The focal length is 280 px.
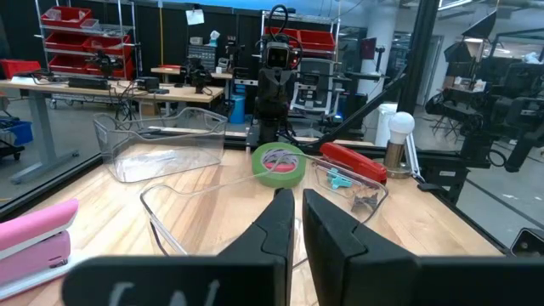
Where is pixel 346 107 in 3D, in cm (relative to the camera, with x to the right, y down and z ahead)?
(94.4, -63.1, 361.0)

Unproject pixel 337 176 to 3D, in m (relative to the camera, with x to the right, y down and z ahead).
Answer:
(0.141, 0.046, 0.610)

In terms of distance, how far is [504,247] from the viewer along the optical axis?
0.42 m

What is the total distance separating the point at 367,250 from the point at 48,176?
3043mm

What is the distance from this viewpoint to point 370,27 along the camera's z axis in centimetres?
402.5

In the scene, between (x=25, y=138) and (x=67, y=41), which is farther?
(x=67, y=41)

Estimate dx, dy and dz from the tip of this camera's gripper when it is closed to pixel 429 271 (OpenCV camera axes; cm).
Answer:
(1.0, -0.4, -7.5)

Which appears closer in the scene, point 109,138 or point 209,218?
point 209,218

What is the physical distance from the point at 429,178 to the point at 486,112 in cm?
25.5

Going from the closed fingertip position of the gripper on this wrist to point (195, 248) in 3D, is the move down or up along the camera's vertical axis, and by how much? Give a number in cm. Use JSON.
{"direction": "down", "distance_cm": 10.5}

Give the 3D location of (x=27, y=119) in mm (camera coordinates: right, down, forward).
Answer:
(-2725, -399, 3006)

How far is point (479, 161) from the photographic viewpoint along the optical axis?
2.591 ft

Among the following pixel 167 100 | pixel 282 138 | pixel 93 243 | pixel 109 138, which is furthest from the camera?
pixel 167 100

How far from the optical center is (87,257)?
33.3 centimetres

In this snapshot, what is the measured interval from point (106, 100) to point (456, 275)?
8.238 feet

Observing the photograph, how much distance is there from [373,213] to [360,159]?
169mm

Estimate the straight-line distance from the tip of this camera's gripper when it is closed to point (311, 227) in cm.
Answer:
2.2

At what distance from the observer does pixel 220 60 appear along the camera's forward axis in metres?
4.37

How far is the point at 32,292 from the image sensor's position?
0.920 feet

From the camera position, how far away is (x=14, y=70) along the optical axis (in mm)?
2003

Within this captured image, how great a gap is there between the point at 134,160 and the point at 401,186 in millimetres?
568

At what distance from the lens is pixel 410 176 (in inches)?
26.59

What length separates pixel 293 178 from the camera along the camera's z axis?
54.4 centimetres

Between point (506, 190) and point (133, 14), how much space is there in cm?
532.8

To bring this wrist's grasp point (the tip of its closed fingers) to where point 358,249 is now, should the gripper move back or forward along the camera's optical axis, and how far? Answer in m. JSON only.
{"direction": "back", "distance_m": 0.048}

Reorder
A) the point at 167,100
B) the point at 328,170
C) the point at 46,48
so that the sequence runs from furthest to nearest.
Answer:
the point at 46,48, the point at 167,100, the point at 328,170

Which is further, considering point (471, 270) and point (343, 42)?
point (343, 42)
